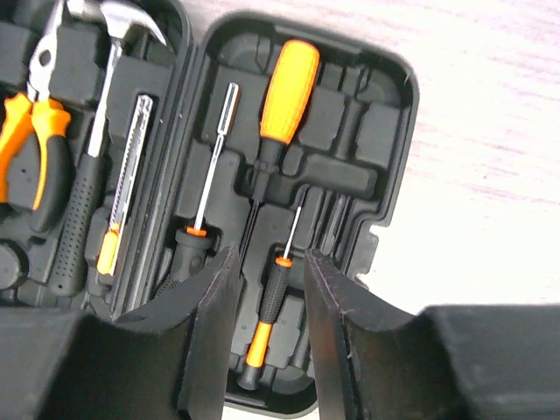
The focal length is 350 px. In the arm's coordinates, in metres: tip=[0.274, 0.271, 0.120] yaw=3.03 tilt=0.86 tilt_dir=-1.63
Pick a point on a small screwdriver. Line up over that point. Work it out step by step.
Small screwdriver: at (275, 289)
Spot straight below the gripper: (280, 238)
Gap right in the picture ≈ -0.004 m
Gap up in the picture ≈ -0.035 m
Picture right, in the arm's axes = (cos(yaw), sin(yaw)) = (cos(3.03), sin(3.03)) = (-0.994, 0.111)
Picture up, in the arm's axes = (-sin(yaw), cos(yaw)) = (-0.111, -0.994)
Move = gap right · picture right + gap up · picture up = -0.004 · (-0.994, 0.111) + (-0.035) · (-0.111, -0.994) = (0.008, 0.034) m
New position = tip + move = (0.274, 0.271) + (0.008, 0.034) = (0.282, 0.305) m
Distance to move = √(0.008² + 0.034²) = 0.035 m
Lined up already (within 0.02 m)? 0.035 ≥ 0.02, so no
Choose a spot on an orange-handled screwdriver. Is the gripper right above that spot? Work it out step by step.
Orange-handled screwdriver: at (296, 67)
Spot straight below the gripper: (280, 238)
Gap right in the picture ≈ 0.011 m
Gap up in the picture ≈ 0.107 m
Picture right, in the arm's axes = (cos(yaw), sin(yaw)) = (cos(3.03), sin(3.03)) = (-0.994, 0.111)
Picture up, in the arm's axes = (-sin(yaw), cos(yaw)) = (-0.111, -0.994)
Move = gap right · picture right + gap up · picture up = 0.011 · (-0.994, 0.111) + 0.107 · (-0.111, -0.994) = (-0.023, -0.105) m
New position = tip + move = (0.274, 0.271) + (-0.023, -0.105) = (0.251, 0.166) m
Distance to move = √((-0.023)² + (-0.105)²) = 0.107 m
Lined up (within 0.02 m)? 0.107 ≥ 0.02, so no
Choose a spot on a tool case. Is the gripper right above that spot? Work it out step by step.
Tool case: at (345, 157)
Spot straight below the gripper: (280, 238)
Gap right in the picture ≈ 0.043 m
Gap up in the picture ≈ 0.053 m
Picture right, in the arm's axes = (cos(yaw), sin(yaw)) = (cos(3.03), sin(3.03)) = (-0.994, 0.111)
Picture up, in the arm's axes = (-sin(yaw), cos(yaw)) = (-0.111, -0.994)
Move = gap right · picture right + gap up · picture up = 0.043 · (-0.994, 0.111) + 0.053 · (-0.111, -0.994) = (-0.049, -0.048) m
New position = tip + move = (0.274, 0.271) + (-0.049, -0.048) = (0.225, 0.223) m
Distance to move = √((-0.049)² + (-0.048)²) = 0.069 m
Lined up (within 0.02 m)? 0.069 ≥ 0.02, so no
